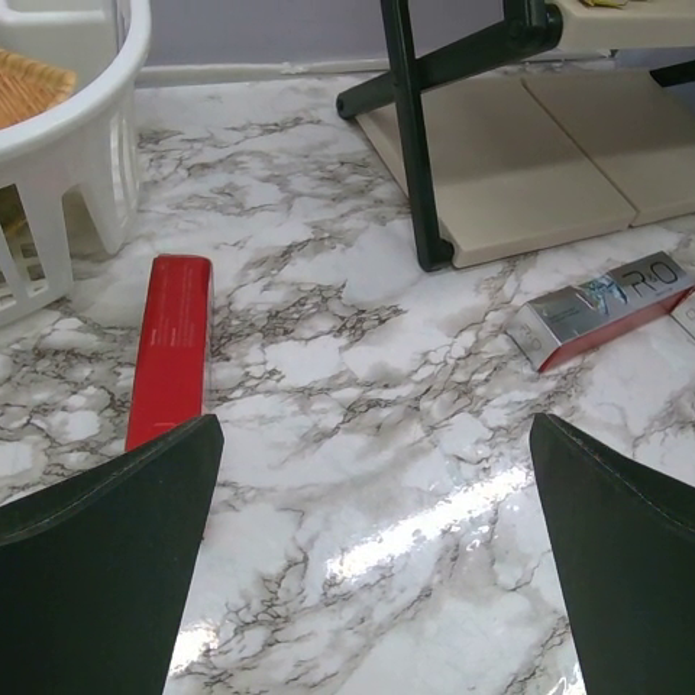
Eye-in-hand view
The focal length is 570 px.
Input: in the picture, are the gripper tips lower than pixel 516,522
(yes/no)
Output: No.
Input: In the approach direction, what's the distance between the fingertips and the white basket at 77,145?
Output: Roughly 0.213 meters.
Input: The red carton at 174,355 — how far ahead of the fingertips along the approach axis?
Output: Roughly 0.145 meters.
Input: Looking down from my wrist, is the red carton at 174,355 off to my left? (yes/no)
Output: Yes.
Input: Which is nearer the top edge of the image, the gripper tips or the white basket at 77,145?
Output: The white basket at 77,145.
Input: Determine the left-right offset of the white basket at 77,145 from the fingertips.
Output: 0.173 meters to the left.
